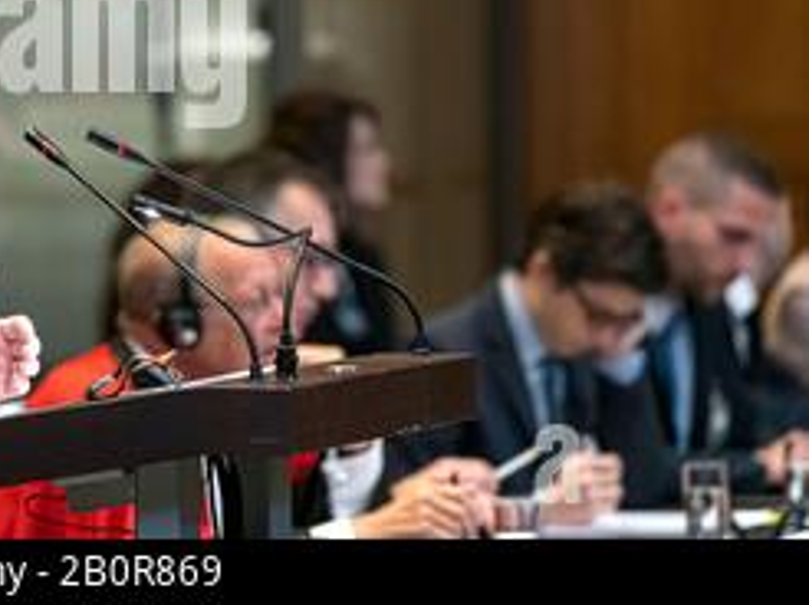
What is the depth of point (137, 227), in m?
7.949
